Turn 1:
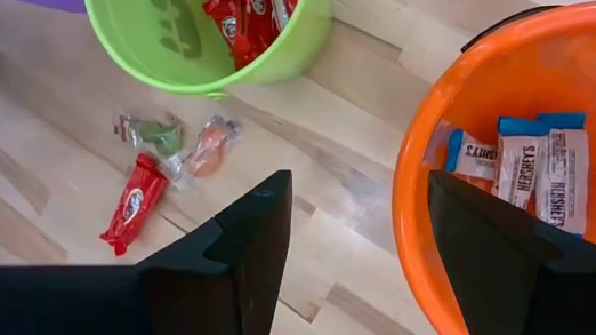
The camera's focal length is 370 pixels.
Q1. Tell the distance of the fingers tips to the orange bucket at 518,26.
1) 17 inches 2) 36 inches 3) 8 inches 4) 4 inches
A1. 4) 4 inches

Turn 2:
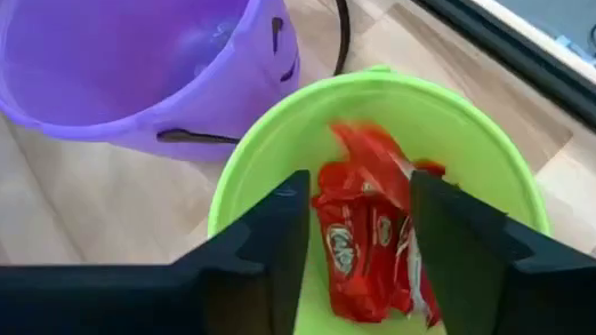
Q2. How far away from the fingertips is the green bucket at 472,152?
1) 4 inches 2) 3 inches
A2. 1) 4 inches

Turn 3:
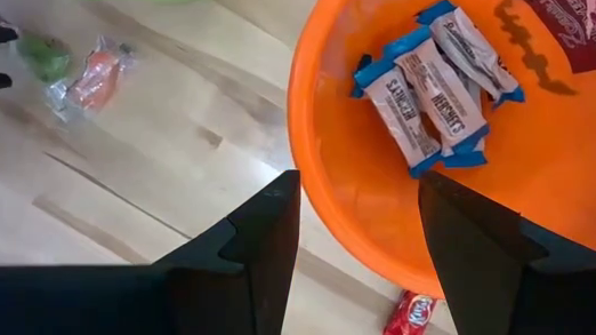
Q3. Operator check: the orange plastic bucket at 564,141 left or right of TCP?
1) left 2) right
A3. 2) right

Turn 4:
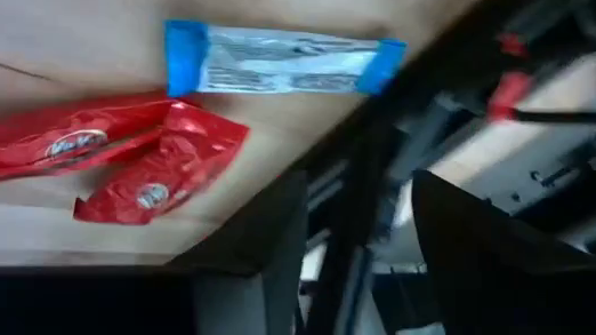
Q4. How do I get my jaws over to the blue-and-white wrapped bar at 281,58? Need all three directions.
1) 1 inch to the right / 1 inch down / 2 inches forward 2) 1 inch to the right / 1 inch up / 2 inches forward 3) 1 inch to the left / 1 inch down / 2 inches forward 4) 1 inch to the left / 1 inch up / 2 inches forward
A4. 4) 1 inch to the left / 1 inch up / 2 inches forward

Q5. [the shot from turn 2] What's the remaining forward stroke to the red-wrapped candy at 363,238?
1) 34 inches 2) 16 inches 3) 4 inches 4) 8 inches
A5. 3) 4 inches

